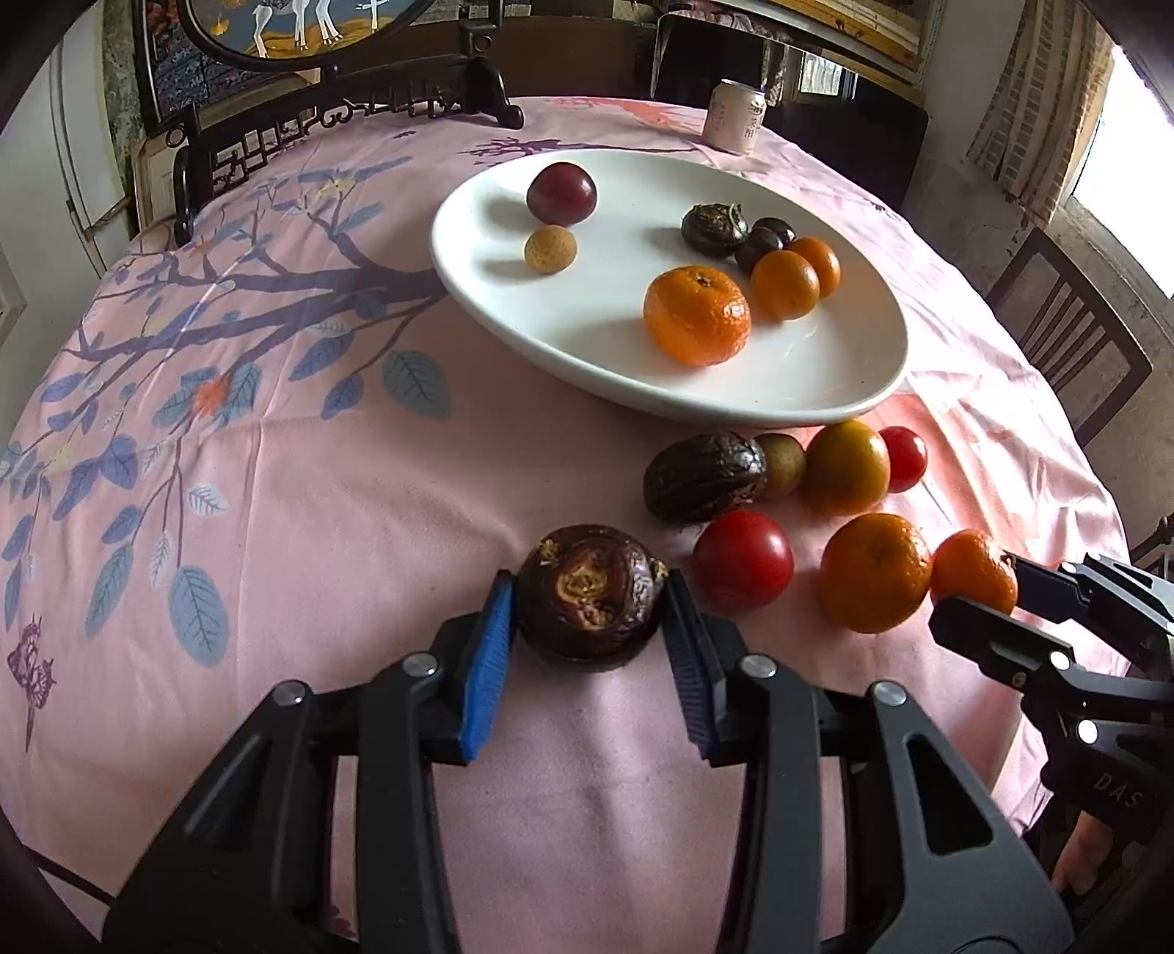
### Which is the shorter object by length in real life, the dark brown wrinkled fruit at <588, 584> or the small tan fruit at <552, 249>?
The small tan fruit

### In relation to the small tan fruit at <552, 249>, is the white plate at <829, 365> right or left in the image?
Right

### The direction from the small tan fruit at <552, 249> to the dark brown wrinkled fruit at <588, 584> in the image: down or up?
Down

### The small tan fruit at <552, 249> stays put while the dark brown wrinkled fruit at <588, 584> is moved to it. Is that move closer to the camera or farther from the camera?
Farther

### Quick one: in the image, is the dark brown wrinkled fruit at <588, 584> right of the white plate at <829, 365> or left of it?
Left

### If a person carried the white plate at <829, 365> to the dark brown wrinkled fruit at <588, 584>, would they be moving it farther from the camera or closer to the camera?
Closer

